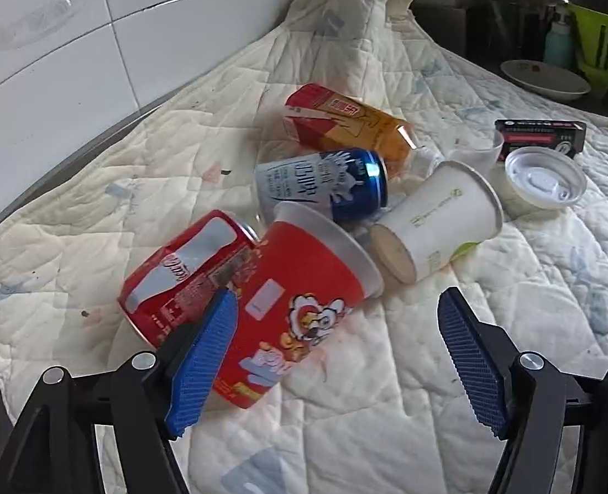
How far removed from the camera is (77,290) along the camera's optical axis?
288 mm

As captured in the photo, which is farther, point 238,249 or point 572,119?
point 572,119

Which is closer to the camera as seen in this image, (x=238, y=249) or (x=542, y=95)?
(x=238, y=249)

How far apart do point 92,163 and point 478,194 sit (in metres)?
0.329

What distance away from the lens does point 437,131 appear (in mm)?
393

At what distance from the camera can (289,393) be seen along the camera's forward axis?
8.32 inches

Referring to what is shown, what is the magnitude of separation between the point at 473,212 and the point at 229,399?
0.201 m

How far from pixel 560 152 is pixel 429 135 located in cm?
17.0

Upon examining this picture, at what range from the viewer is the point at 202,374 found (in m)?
0.088

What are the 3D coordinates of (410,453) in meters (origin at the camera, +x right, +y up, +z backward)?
(0.058, -0.124, -0.167)

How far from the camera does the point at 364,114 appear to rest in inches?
12.69

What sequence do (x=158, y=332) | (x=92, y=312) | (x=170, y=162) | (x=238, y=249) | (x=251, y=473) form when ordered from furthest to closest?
1. (x=170, y=162)
2. (x=92, y=312)
3. (x=238, y=249)
4. (x=158, y=332)
5. (x=251, y=473)

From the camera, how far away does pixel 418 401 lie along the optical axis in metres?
0.189

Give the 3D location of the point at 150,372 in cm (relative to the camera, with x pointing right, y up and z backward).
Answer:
(-3.8, -3.1, -7.4)

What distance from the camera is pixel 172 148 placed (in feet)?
1.118

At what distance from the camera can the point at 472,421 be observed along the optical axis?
6.73 inches

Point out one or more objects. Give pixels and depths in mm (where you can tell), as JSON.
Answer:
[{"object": "cream quilted cloth", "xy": [446, 400], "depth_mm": 185}, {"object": "red soda can", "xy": [186, 273], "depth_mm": 221}, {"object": "white paper cup", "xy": [438, 223], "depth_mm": 219}, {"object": "blue-and-white can", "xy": [321, 184], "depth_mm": 272}, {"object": "red printed plastic cup", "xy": [302, 306], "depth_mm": 186}, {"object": "orange-labelled clear bottle", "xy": [352, 124]}]

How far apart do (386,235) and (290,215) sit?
0.234ft
